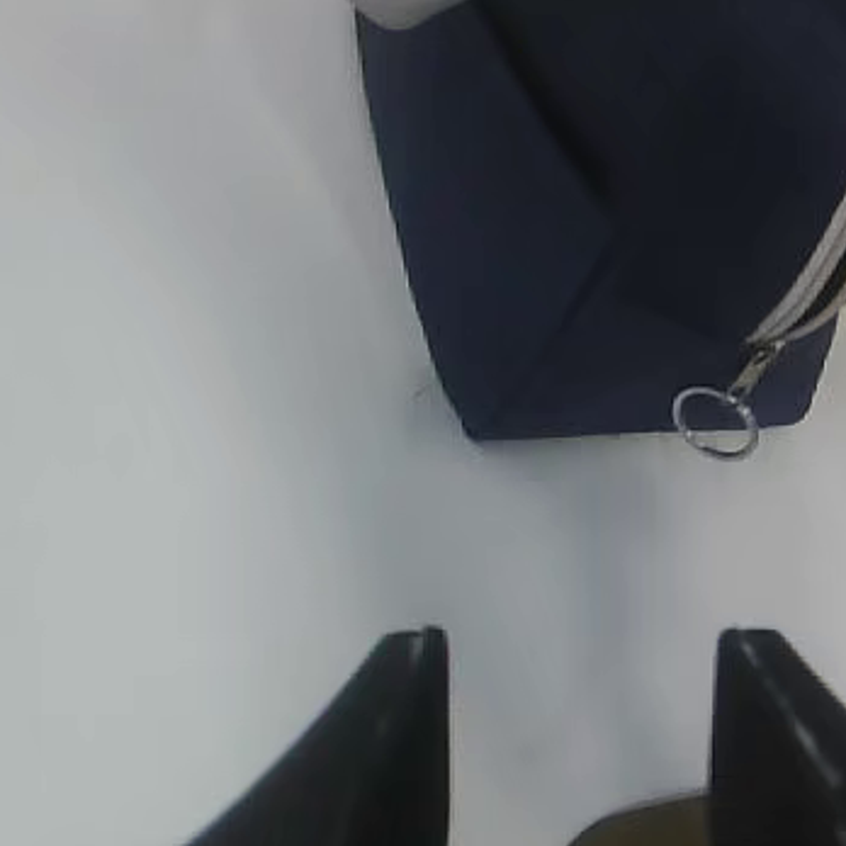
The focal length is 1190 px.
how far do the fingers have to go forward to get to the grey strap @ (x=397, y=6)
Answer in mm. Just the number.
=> 255
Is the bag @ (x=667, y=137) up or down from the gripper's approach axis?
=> up
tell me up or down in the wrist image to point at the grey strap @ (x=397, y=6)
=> up
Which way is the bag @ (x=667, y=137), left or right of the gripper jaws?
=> right
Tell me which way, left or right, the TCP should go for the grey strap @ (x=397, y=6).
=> left
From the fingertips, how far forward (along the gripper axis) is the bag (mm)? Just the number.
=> 200
